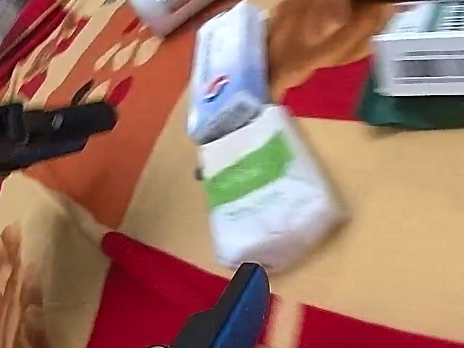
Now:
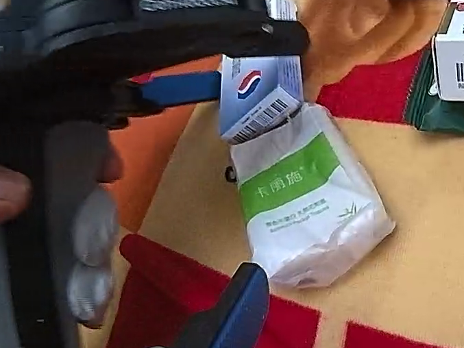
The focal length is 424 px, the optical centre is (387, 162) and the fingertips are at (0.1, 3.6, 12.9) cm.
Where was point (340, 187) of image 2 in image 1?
[294, 179]
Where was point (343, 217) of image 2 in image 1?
[296, 207]
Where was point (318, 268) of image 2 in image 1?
[272, 254]
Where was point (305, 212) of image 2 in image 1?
[262, 202]
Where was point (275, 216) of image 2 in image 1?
[235, 207]
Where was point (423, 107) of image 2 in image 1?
[372, 104]
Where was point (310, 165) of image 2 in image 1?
[268, 160]
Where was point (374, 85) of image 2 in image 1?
[332, 85]
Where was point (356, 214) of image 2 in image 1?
[308, 203]
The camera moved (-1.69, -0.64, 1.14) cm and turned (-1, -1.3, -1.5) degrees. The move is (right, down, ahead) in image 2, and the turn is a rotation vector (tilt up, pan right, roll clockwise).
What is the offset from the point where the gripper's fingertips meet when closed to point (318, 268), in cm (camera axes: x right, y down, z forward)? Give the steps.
In image 1: (272, 254)
Lens distortion: too large to triangulate
Estimated depth ≈ 14.9 cm
Right of the camera ≈ -2.5 cm
Down from the camera ≈ 3.9 cm
Offset = (right, down, depth) - fingertips = (-2.5, 3.9, 14.9) - (0.1, 3.6, 12.9) = (-2.6, 0.3, 2.0) cm
Would the fingertips close on that exact spot? no
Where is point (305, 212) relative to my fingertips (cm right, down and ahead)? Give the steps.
In image 1: (262, 202)
Lens distortion: too large to triangulate
Estimated depth ≈ 15.8 cm
Right of the camera = (x - centre x) · depth / focal length = (305 - 387) · 15.8 / 424 = -3.1 cm
Down from the camera = (y - centre y) · depth / focal length = (212 - 162) · 15.8 / 424 = 1.9 cm
Offset = (right, down, depth) - fingertips = (-3.1, 1.9, 15.8) - (0.1, 3.6, 12.9) = (-3.2, -1.7, 2.9) cm
Would the fingertips close on that exact spot? no
